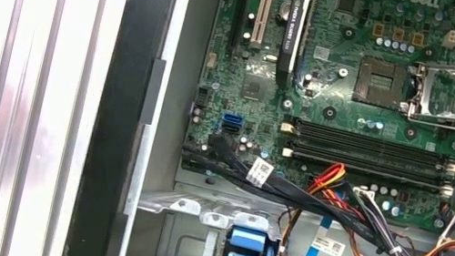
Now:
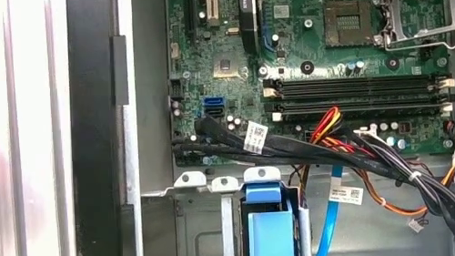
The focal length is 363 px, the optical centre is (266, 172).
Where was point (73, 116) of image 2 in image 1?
[98, 121]
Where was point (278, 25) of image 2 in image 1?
[315, 66]
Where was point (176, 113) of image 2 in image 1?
[195, 120]
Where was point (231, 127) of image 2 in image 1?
[242, 148]
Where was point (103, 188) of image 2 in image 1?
[105, 194]
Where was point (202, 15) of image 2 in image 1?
[247, 35]
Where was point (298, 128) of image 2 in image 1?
[303, 167]
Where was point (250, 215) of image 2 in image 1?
[231, 254]
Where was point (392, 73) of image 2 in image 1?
[407, 142]
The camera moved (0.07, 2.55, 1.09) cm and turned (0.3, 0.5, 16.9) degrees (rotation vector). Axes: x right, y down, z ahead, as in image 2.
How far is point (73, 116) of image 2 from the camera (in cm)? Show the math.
In image 1: (98, 121)
Lens distortion: small
Corrected for the turn = (98, 121) rotated by (-0.3, -0.5, -16.9) degrees = (87, 174)
Disparity in y = 174 − 116 = 58 px
Pixels from centre = 174 − 172 = 2 px
Depth = (focal length × move down − pixels from centre × move ahead) ÷ disparity = (363 × 2.55 − 2 × 1.09) ÷ 58 = (925.65 − 2.18) ÷ 58 = 923.47 ÷ 58 = 15.9 cm
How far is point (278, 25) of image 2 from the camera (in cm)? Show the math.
In image 1: (315, 66)
Lens distortion: small
Corrected for the turn = (315, 66) rotated by (-0.3, -0.5, -16.9) degrees = (279, 59)
Disparity in y = 59 − 25 = 34 px
Pixels from centre = 59 − 172 = -113 px
Depth = (focal length × move down − pixels from centre × move ahead) ÷ disparity = (363 × 2.55 − (-113) × 1.09) ÷ 34 = (925.65 − (-123.17)) ÷ 34 = 1048.82 ÷ 34 = 30.8 cm
